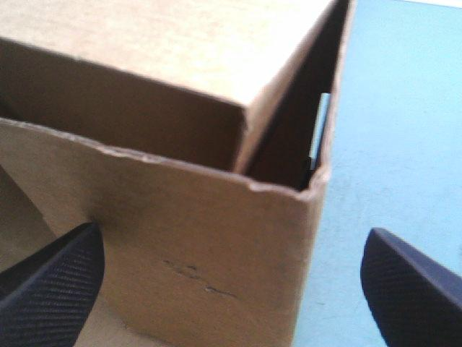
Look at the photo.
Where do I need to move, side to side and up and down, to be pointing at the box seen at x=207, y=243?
0.8 cm left and 1.2 cm up in the end effector's frame.
